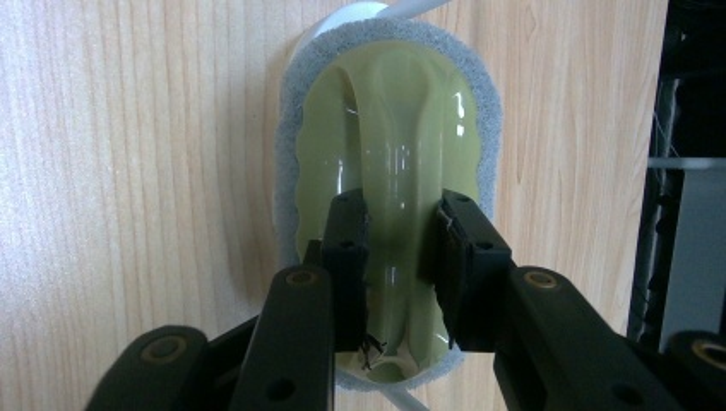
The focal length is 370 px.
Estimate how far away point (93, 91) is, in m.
0.124
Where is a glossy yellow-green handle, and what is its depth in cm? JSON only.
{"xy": [389, 141], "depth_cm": 9.3}
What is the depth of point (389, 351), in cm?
10.1
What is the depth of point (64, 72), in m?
0.120
